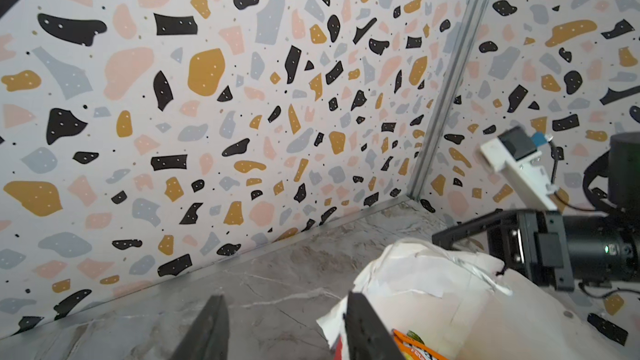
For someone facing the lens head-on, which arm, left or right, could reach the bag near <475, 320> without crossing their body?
left
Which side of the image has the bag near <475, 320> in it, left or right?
right
